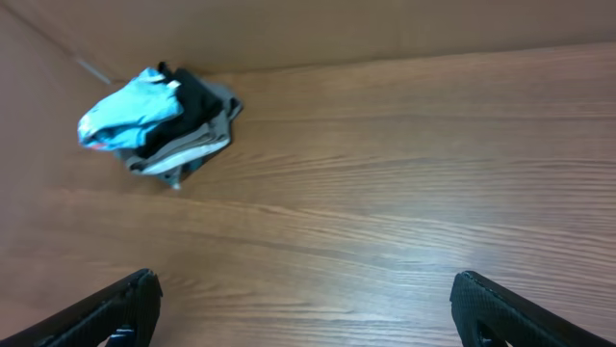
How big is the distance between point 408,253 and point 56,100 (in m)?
1.029

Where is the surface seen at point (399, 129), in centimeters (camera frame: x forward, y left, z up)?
(62.2, -18.9, 8.5)

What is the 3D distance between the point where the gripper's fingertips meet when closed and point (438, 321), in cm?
44.9

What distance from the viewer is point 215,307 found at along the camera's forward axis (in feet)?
1.857

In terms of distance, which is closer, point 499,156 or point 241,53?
point 499,156

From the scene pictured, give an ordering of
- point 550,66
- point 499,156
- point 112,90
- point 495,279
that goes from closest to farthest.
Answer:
1. point 495,279
2. point 499,156
3. point 550,66
4. point 112,90

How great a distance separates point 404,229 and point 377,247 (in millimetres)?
54

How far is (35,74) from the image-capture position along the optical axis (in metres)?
0.839

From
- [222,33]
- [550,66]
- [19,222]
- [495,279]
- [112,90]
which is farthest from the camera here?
[112,90]

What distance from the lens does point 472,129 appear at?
1.890 ft

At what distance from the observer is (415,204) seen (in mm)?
544

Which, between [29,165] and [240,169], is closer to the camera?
[240,169]

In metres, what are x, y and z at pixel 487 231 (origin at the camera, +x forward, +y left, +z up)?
(0.490, -0.288, -0.094)

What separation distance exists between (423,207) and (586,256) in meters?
0.225

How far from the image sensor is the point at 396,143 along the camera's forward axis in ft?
1.999

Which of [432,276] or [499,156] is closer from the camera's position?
[432,276]

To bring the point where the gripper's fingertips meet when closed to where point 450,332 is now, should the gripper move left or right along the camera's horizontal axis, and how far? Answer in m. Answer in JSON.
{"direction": "right", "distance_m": 0.209}

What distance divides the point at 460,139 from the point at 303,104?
342 mm

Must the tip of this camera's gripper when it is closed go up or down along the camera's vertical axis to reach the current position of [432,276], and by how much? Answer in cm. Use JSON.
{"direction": "down", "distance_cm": 12.7}

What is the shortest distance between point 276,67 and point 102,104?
1.334 feet

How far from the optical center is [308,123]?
0.698 metres

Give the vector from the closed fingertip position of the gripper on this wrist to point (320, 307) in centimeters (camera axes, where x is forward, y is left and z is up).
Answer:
(41.8, -2.5, -18.8)

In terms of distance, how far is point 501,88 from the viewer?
23.46 inches

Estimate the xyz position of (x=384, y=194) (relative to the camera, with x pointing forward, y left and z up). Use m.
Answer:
(0.570, -0.145, -0.040)

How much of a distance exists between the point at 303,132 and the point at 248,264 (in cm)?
29.9

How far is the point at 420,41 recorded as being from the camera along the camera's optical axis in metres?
0.664

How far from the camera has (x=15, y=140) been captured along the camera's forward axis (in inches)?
33.06
